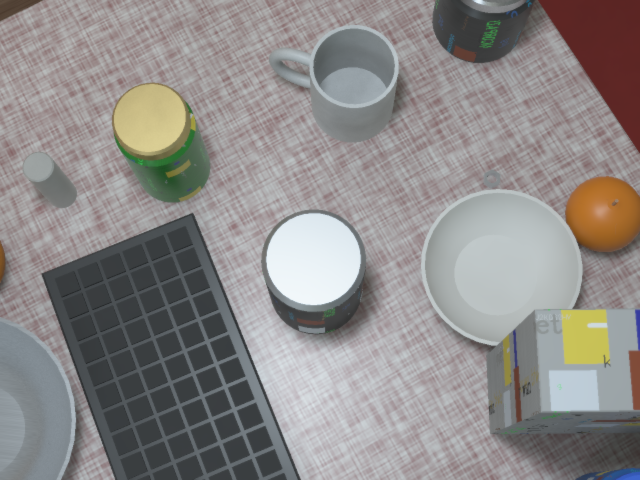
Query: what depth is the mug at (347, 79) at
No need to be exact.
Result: Roughly 873 mm
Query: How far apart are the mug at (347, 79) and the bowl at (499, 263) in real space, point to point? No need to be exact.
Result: Roughly 200 mm
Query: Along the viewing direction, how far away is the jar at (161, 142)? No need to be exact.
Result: Roughly 739 mm
